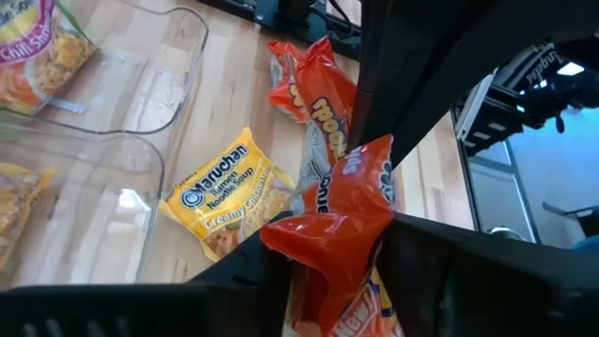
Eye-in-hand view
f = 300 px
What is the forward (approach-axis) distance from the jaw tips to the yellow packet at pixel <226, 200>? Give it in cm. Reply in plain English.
Projected onto the approach axis, the distance from the fingertips to the yellow packet at pixel <226, 200> comes to 19.8 cm.

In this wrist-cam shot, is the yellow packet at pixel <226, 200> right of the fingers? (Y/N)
N

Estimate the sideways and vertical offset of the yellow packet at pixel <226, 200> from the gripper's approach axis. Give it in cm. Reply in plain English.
To line the gripper up with the yellow packet at pixel <226, 200> in its own frame, it should move 9.3 cm left and 8.6 cm down.

